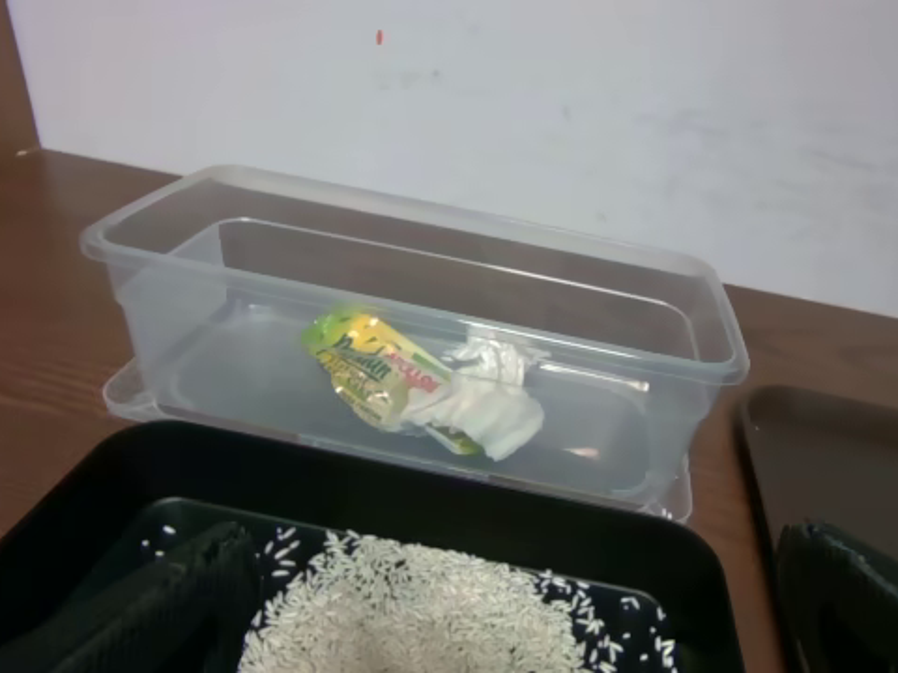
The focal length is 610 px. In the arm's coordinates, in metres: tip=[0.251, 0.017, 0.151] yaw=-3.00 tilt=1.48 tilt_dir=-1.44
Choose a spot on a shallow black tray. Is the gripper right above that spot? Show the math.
Shallow black tray: at (171, 473)
Spot straight below the gripper: below the image
Offset right in the image ≈ -0.135 m
Offset up in the image ≈ 0.142 m
Image right, in the arm's axes = (cos(yaw), sin(yaw)) = (cos(-3.00), sin(-3.00)) = (-0.990, -0.141)
Image up, in the arm's axes = (-sin(yaw), cos(yaw)) = (0.141, -0.990)
Move = offset right × image right + offset up × image up = -0.135 × (-0.990, -0.141) + 0.142 × (0.141, -0.990) = (0.154, -0.122) m
New position = tip + move = (0.251, 0.017) + (0.154, -0.122) = (0.405, -0.105) m
Length of the move = √(0.154² + (-0.122)²) = 0.196 m
Lined up (within 0.02 m)? 0.196 ≥ 0.02, so no
